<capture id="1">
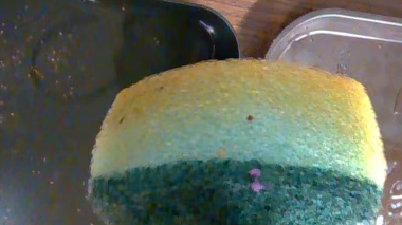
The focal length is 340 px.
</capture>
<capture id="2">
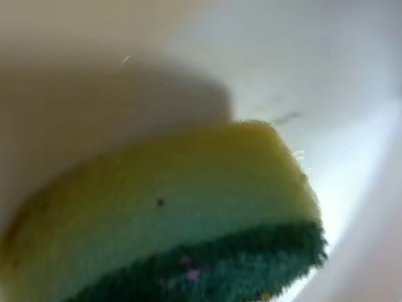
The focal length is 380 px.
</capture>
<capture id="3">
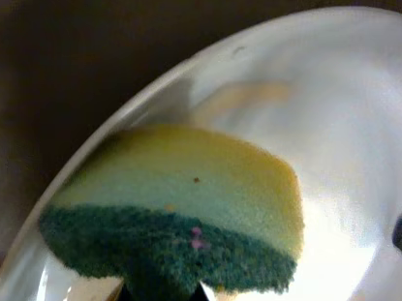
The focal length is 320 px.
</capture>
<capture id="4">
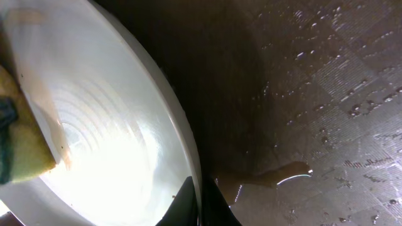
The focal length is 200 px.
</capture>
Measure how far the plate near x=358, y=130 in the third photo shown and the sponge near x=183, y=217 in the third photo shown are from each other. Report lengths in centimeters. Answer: 8.8
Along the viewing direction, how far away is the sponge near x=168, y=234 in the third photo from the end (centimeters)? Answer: 6.2
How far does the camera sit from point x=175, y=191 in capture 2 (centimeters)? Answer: 6.6
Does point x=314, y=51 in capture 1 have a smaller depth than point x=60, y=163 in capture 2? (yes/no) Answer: no
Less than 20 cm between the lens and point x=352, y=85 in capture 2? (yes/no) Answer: yes
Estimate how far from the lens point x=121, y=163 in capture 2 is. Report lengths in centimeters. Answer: 7.1
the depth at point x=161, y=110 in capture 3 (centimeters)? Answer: 8.6
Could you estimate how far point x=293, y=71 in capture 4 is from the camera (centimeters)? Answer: 6.6
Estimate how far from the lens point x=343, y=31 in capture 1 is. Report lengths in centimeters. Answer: 22.1
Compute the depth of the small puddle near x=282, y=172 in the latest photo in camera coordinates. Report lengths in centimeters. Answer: 8.1
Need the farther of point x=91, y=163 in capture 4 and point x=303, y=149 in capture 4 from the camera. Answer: point x=91, y=163 in capture 4
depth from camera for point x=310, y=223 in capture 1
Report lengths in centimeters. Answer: 7.0
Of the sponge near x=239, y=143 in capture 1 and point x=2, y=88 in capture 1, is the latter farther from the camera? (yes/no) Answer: yes
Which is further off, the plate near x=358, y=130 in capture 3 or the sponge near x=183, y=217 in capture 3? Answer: plate
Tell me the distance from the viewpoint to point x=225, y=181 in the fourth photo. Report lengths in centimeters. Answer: 9.3
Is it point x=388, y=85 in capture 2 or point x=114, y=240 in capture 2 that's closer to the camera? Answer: point x=114, y=240 in capture 2
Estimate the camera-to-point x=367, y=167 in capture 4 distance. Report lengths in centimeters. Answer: 6.8
